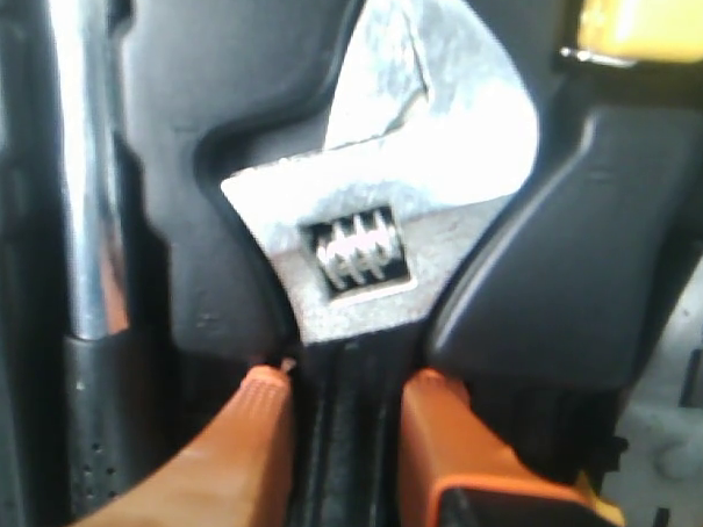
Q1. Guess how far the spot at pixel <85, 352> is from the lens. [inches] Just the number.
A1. 4.1

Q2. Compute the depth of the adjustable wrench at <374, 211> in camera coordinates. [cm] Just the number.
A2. 9.4

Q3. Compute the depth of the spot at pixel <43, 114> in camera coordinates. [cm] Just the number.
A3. 9.6

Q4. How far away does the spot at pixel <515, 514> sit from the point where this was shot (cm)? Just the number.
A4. 6.7

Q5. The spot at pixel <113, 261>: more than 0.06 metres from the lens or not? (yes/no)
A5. yes

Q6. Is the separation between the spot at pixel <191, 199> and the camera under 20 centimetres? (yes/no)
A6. yes

